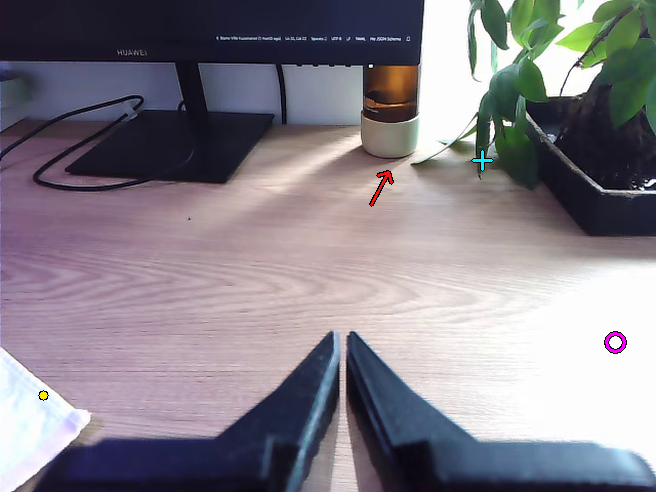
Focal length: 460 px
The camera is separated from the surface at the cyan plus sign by 18 in.
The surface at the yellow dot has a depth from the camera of 10 in.
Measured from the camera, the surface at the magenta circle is 11 in away.
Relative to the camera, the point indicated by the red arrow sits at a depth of 18 in.
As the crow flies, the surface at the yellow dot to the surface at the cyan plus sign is 15 in.
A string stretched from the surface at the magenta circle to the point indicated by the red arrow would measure 10 in.
